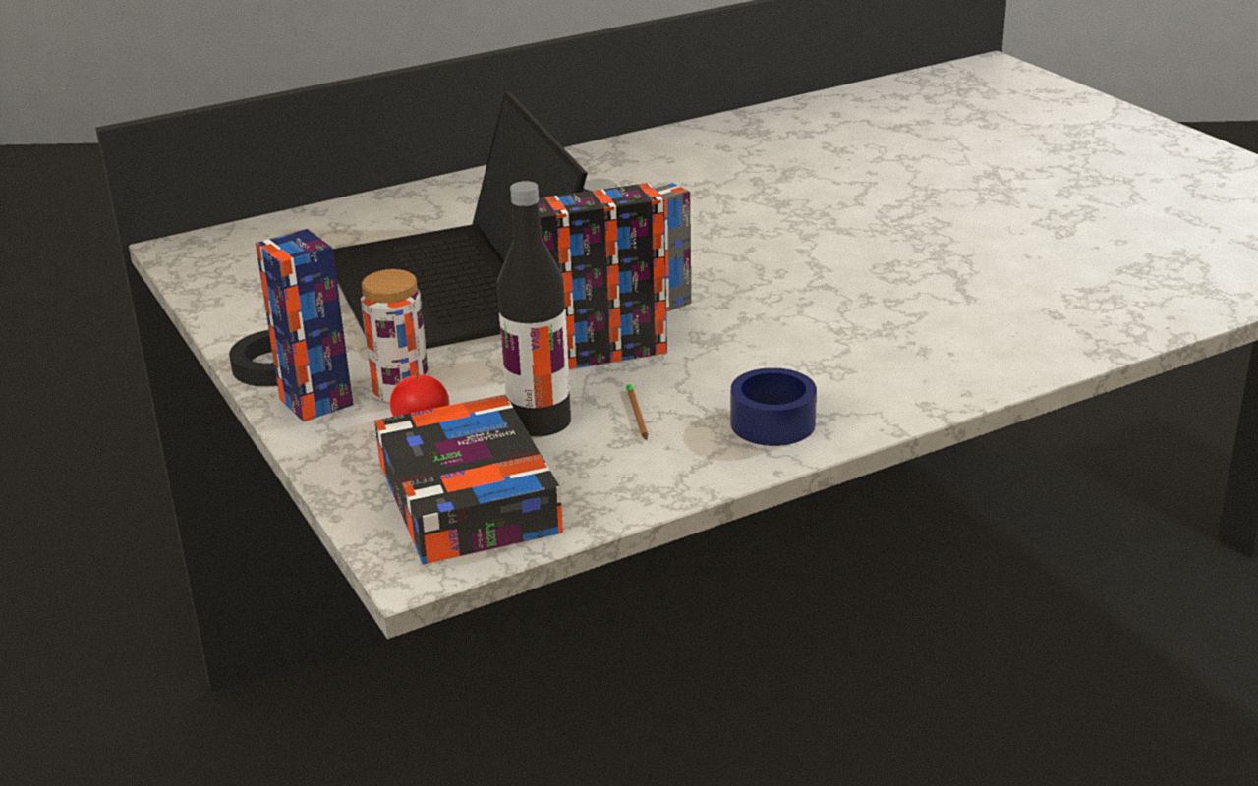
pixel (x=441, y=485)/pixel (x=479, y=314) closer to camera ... pixel (x=441, y=485)
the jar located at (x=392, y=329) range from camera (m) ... 1.93
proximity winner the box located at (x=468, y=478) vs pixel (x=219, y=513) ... box located at (x=468, y=478)
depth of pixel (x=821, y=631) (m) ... 2.95
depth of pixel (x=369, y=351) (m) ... 1.97
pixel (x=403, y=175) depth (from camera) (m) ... 2.60
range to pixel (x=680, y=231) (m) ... 2.14
